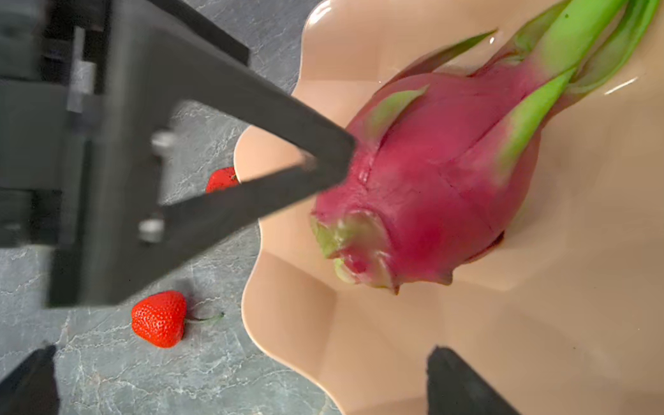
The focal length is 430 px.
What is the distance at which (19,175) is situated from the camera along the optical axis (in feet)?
0.270

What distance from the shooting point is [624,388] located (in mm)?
204

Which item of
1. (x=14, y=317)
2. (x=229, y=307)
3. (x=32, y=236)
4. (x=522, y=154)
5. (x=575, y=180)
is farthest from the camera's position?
(x=14, y=317)

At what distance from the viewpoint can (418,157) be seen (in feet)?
0.624

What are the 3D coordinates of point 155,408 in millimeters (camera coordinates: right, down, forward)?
(-139, 145, 340)

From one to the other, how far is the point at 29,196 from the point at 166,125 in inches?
1.50

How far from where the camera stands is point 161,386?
342mm

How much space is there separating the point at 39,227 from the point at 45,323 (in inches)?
16.77

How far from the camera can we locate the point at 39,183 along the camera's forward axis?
0.280ft

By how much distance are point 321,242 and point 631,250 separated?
0.130m

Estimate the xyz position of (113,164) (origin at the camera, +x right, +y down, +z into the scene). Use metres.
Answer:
(-0.043, -0.008, 0.077)

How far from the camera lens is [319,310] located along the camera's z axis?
0.249 meters

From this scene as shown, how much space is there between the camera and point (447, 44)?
0.839ft

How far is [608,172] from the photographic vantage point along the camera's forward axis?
0.758 feet

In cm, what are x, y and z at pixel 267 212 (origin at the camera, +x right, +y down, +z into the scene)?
(-1.8, 0.1, 11.9)

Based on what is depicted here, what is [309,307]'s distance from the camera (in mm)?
247

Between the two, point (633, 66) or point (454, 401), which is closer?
point (454, 401)

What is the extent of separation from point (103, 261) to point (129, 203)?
0.014 metres

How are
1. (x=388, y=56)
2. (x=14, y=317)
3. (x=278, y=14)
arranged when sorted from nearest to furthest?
(x=388, y=56) → (x=278, y=14) → (x=14, y=317)

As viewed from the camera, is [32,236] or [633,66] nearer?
[32,236]

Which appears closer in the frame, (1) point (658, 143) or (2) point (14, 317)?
(1) point (658, 143)

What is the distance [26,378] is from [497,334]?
21.0cm

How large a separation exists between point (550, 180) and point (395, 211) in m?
0.098
